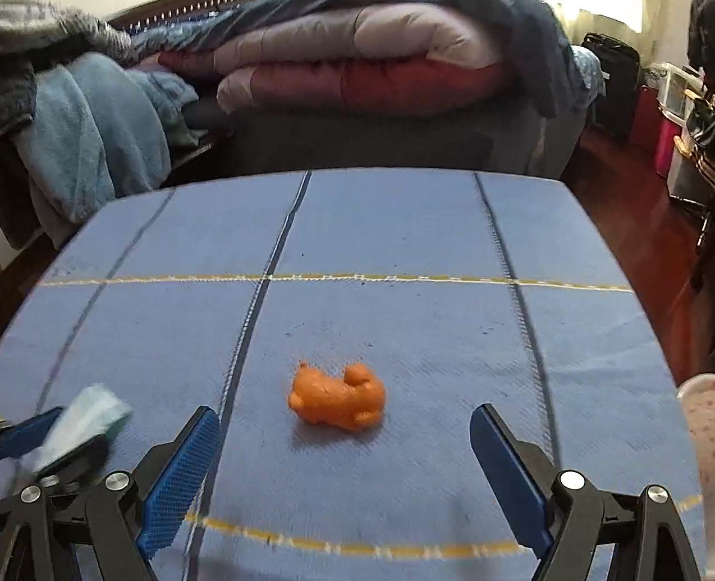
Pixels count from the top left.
Prompt: What is the depth value of the spot at column 184, row 527, in cm? Answer in JSON.
Response: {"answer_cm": 11.7}

Prompt: the depth at the small orange animal-shaped toy near column 338, row 392, in cm? Answer in JSON.
Response: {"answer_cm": 14.4}

Prompt: How far away does the spot at column 415, row 126 sit from the point where this was shot, in cm? Answer in JSON.
Response: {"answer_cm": 41.9}

Prompt: From the camera, how far is the blue towel near column 91, row 142, in cm? Answer in JSON.
Response: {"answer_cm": 40.3}

Prompt: depth from camera for the spot at column 604, row 229
Report lengths in cm. Answer in JSON.
Response: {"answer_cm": 107.4}

